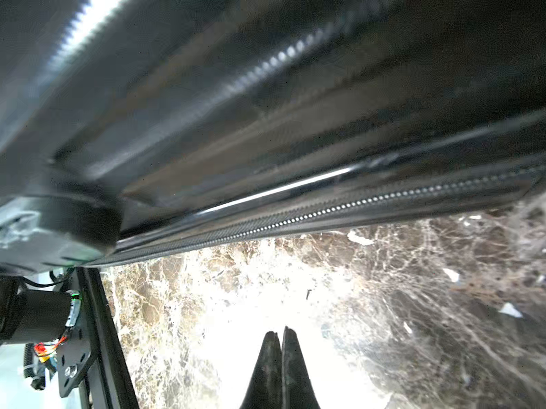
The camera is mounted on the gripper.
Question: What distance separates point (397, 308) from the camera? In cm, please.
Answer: 14.5

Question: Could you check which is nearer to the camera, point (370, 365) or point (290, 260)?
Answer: point (370, 365)

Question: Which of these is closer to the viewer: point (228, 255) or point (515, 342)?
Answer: point (515, 342)

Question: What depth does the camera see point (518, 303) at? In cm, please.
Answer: 11.8

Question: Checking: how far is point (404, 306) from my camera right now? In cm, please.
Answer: 14.3

